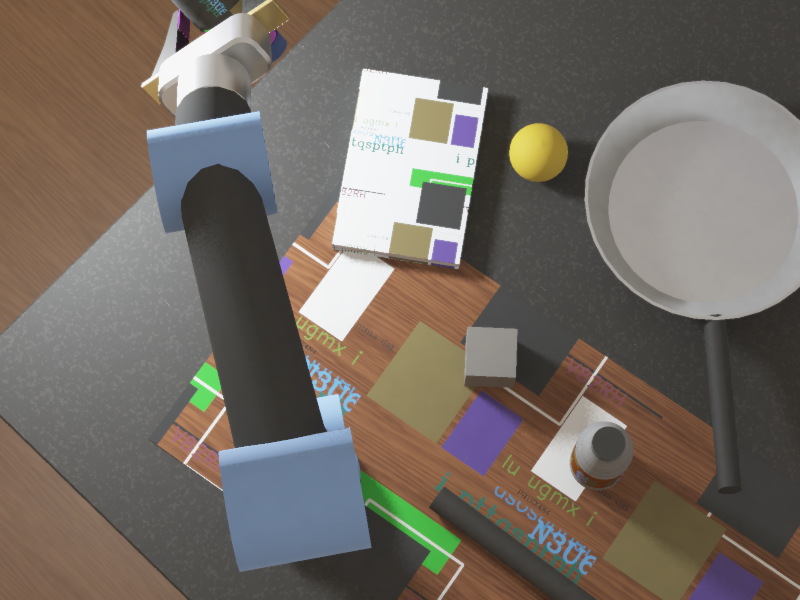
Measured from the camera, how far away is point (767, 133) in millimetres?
1965

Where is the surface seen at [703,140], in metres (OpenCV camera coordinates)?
(0.300, -0.158, 1.975)

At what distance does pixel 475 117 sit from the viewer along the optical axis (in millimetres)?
1963

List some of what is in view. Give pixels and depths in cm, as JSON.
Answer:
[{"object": "ball", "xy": [538, 152], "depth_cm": 191.8}, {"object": "pan", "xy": [702, 218], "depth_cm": 195.5}]

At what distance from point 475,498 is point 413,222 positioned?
0.273m

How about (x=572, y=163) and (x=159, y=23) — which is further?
(x=159, y=23)

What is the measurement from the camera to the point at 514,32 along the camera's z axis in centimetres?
200.7

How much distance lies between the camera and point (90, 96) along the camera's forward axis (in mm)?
2857

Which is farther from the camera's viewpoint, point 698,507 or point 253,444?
point 698,507

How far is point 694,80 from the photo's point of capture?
6.545ft

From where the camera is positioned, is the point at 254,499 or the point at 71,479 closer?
the point at 254,499

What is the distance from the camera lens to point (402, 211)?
6.362 ft

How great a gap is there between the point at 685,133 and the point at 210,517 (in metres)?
0.598

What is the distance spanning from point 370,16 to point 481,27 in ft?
0.368

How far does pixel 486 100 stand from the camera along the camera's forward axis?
198.9cm

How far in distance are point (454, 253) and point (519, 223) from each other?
0.252ft

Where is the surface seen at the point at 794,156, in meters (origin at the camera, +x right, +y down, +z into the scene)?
(0.386, -0.140, 1.955)

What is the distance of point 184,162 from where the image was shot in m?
1.451
